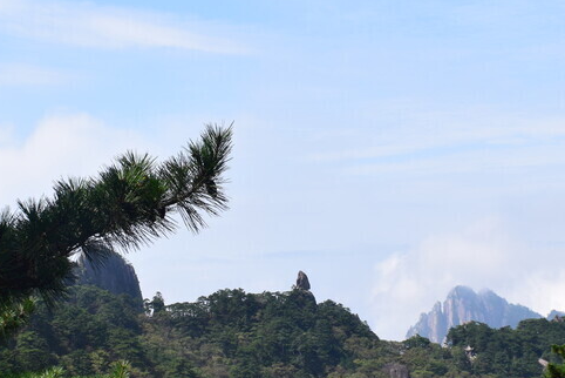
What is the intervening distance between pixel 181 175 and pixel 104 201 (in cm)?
50

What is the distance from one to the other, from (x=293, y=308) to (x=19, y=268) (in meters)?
70.3

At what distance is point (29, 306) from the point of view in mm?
5084

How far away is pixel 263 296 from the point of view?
245 feet

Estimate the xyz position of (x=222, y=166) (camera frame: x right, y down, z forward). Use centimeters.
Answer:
(-36, -13, 409)

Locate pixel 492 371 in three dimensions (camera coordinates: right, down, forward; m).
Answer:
(20.41, 17.85, 67.06)

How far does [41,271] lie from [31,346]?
3932 cm

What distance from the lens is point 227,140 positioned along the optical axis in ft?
13.4

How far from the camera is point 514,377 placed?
2593 inches

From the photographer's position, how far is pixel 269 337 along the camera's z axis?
219 feet

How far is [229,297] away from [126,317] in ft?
46.3

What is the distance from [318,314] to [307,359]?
357 inches

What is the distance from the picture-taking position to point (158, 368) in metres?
49.3

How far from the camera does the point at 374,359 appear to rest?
68908 millimetres

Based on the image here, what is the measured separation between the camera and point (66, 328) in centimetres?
4717

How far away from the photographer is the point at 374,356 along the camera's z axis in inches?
2758

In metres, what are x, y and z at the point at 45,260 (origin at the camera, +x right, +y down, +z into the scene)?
(-1.47, 0.44, 4.18)
